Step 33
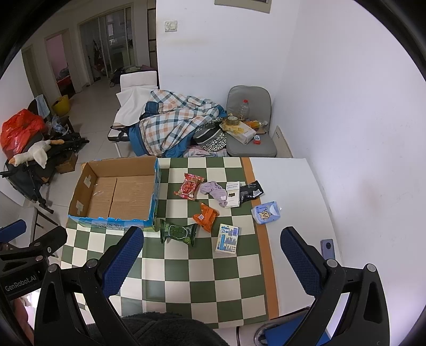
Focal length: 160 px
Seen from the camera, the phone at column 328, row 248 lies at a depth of 53 cm.
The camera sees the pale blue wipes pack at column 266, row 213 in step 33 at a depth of 59 cm.
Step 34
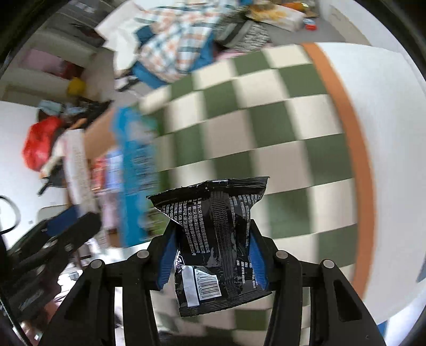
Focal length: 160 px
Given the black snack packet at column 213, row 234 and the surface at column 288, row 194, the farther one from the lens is the surface at column 288, row 194.
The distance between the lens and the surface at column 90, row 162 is 36 cm.
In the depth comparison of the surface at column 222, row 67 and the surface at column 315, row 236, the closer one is the surface at column 315, row 236.
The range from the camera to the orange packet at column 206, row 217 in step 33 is 55 cm.
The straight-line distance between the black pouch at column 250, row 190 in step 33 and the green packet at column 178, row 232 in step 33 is 33 cm.
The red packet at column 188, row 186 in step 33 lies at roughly 64 cm from the camera.
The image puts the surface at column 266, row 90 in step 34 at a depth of 24 cm.
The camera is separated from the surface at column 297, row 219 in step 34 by 22 cm.
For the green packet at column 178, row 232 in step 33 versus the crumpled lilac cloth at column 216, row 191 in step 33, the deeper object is the crumpled lilac cloth.
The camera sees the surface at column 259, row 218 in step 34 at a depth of 24 cm.
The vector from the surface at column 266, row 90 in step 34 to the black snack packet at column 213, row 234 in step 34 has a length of 25 cm.
